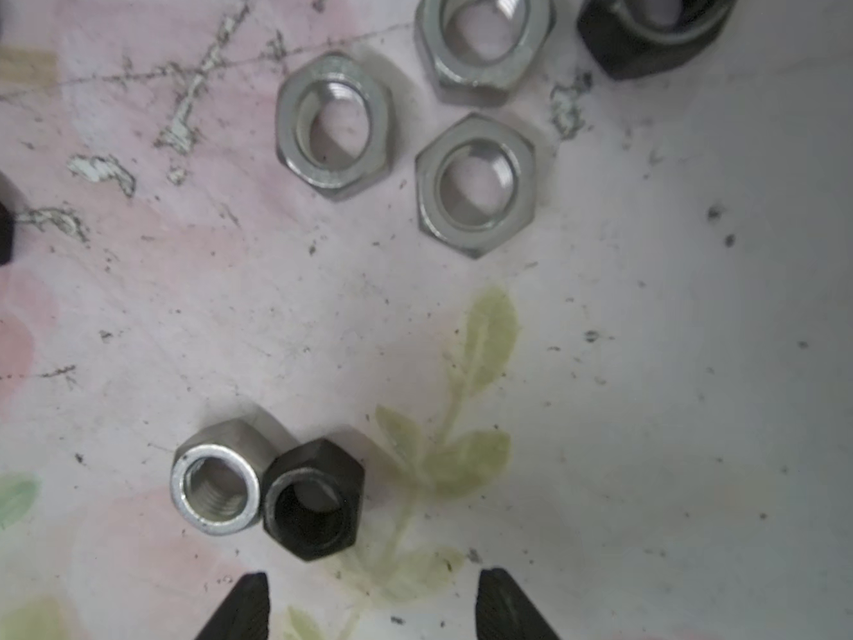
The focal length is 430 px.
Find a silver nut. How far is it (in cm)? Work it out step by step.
Pixel: (330, 79)
Edge pixels: (283, 83), (388, 170)
Size in pixels = √((388 - 283)² + (170 - 83)²) = 136 px
Actual size ≈ 2.7 cm
Depth = focal length × actual size / size in pixels = 430 × 2.7 / 136 = 8.5 cm
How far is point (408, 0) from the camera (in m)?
0.092
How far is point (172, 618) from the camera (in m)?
0.128
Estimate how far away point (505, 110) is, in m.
0.094
